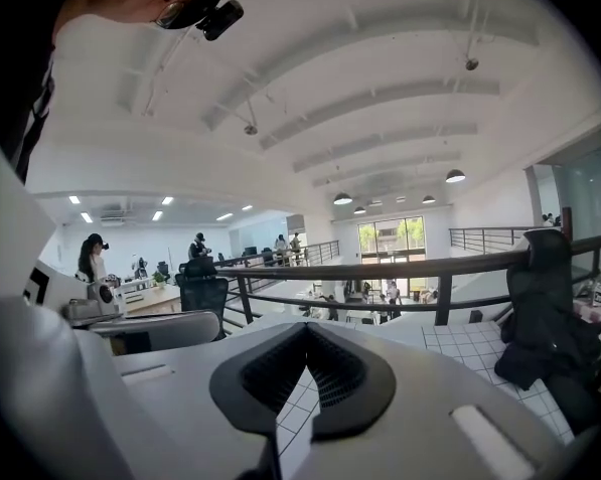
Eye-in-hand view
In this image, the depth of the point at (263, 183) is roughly 3.62 m.
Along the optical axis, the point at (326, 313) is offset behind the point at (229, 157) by 2.45 m.
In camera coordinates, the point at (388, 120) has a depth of 2.66 m.
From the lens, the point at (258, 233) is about 5.61 m away.
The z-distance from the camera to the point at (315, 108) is 2.48 m.
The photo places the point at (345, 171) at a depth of 5.00 m.
